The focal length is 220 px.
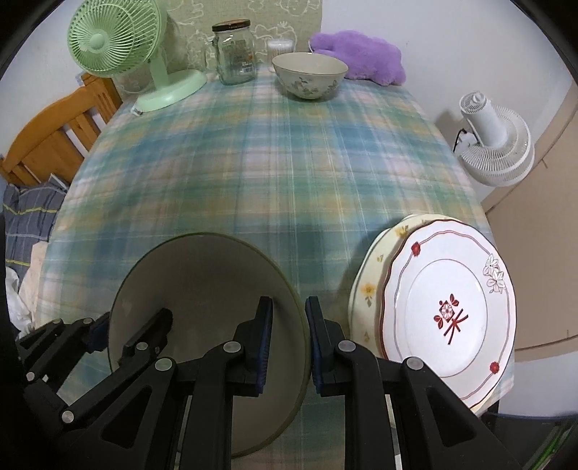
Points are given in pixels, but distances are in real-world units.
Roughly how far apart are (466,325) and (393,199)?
0.165 metres

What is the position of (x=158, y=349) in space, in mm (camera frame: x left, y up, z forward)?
(79, -63, 110)

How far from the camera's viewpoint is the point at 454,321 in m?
0.158

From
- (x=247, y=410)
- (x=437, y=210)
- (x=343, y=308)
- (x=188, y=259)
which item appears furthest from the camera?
(x=437, y=210)

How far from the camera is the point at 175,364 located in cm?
6.5

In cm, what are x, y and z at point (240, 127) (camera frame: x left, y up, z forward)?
(6.9, 17.5, 28.7)

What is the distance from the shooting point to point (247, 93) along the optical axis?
33.3 centimetres

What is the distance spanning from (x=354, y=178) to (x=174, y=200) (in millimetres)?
216

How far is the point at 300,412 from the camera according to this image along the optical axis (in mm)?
152

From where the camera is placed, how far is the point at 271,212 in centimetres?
22.9

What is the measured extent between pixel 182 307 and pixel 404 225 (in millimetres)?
193

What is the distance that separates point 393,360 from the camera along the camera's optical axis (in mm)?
129

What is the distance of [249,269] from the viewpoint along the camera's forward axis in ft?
0.399

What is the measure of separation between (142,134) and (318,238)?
1.155 ft

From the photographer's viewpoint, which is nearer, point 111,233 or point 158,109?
point 111,233

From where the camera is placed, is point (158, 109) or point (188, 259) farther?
point (158, 109)

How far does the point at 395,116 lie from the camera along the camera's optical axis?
320mm
